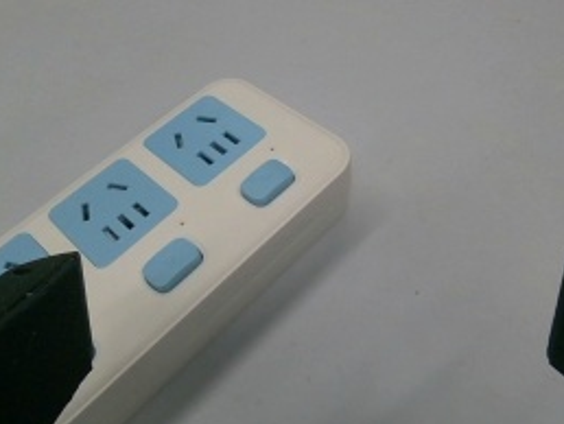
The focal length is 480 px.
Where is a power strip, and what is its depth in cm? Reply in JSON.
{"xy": [197, 210], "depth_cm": 15.6}
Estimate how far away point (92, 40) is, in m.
0.257
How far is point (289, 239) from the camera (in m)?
0.160
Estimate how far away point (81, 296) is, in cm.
8.8
